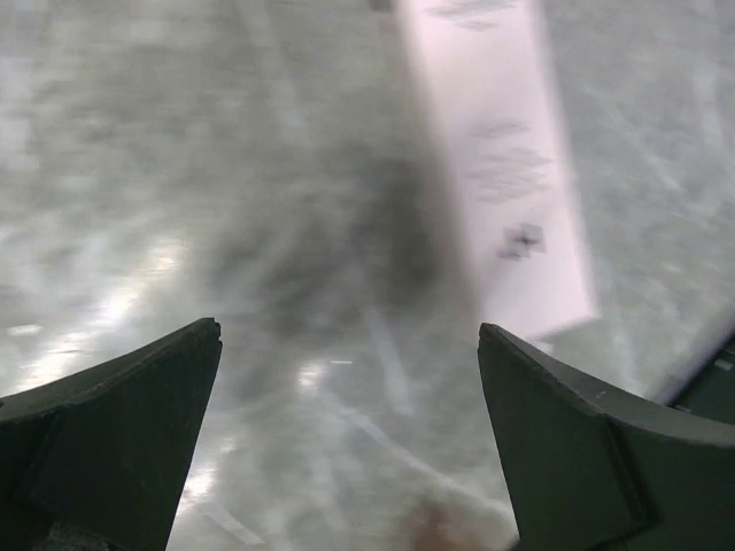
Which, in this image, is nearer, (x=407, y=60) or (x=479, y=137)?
(x=479, y=137)

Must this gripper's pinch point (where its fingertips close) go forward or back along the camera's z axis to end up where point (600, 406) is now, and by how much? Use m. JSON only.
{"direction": "back", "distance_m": 0.070}

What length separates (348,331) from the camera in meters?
0.217

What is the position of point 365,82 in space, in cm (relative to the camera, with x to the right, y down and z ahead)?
(0.0, -9.0, 20.6)

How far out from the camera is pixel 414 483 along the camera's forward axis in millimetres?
233

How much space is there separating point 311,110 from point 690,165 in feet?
0.691

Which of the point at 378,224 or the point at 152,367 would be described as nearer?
the point at 152,367

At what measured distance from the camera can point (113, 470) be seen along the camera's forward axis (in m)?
0.088

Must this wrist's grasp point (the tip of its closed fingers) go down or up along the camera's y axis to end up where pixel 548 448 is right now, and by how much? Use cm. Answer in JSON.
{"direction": "down", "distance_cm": 1.8}

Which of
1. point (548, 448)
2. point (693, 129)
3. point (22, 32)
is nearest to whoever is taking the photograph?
point (548, 448)

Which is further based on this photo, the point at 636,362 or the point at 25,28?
the point at 636,362

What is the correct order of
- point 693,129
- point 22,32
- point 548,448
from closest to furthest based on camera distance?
1. point 548,448
2. point 22,32
3. point 693,129

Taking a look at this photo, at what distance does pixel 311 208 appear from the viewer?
207 mm

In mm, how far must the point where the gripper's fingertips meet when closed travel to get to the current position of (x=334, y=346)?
69

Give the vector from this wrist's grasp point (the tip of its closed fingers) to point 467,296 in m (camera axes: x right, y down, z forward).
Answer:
(0.051, -0.010, 0.049)

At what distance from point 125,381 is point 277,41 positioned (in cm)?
16.4

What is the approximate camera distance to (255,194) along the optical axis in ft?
0.661

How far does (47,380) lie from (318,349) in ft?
0.386

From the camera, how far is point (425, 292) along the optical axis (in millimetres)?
223

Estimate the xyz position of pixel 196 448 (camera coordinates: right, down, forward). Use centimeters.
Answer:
(-7.9, 7.9, 20.8)

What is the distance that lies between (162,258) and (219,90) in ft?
0.255

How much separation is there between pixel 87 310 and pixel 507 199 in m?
0.186

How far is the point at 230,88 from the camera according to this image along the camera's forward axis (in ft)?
0.638

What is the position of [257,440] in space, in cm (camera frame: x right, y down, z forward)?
(-5.2, 7.7, 21.4)

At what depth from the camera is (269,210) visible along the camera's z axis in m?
0.203

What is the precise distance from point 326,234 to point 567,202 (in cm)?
10.8

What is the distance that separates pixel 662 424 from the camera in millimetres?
70
